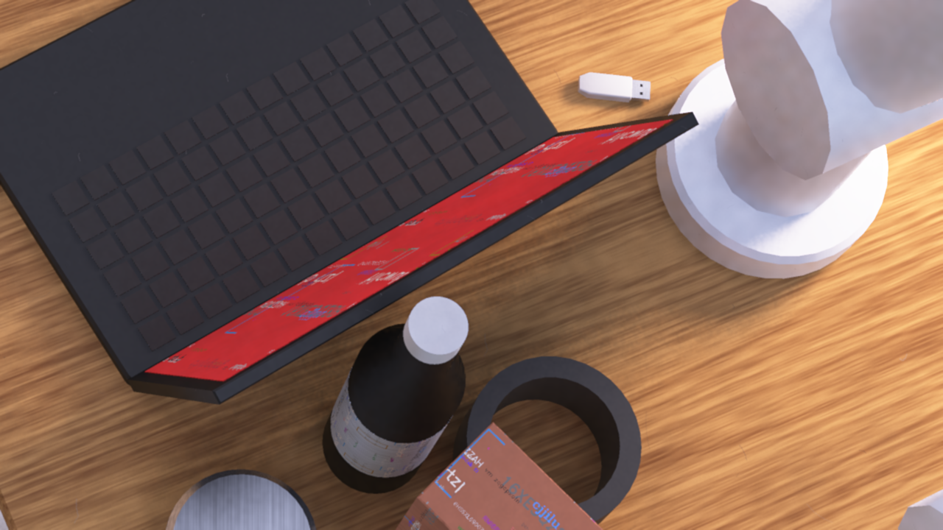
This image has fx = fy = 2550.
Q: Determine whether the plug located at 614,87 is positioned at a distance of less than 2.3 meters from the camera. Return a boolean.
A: true
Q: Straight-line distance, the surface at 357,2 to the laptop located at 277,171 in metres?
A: about 0.12 meters
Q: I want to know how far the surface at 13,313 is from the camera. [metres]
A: about 1.46 meters
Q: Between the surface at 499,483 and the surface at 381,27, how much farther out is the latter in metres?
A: about 0.28 meters
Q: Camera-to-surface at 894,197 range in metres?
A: about 1.58 meters
